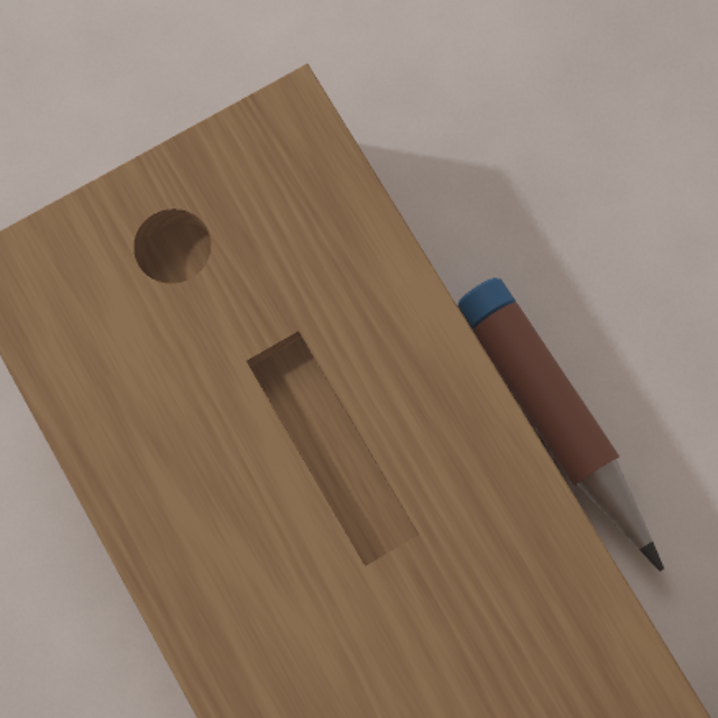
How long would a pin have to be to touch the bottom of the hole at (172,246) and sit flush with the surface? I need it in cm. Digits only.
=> 1
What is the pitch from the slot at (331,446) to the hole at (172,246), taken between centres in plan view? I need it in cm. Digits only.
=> 6
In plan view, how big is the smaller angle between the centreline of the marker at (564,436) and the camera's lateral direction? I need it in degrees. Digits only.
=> 58
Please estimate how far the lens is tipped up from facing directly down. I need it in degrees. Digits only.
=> 13
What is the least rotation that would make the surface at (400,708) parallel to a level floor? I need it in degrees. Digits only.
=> 0
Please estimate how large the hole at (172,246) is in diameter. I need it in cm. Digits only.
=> 2
